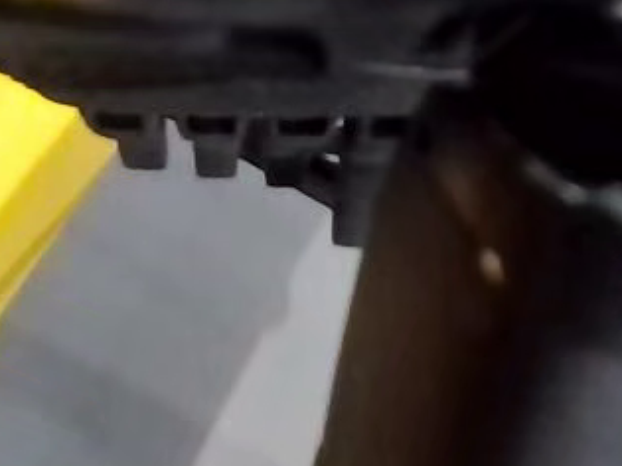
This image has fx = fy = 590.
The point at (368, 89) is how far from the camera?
6.7 centimetres
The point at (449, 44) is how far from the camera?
5.8 centimetres
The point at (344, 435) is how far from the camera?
7.3 centimetres
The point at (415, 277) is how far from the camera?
6.2 centimetres
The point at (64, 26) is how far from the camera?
5.4 centimetres
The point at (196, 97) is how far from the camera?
6.9 centimetres
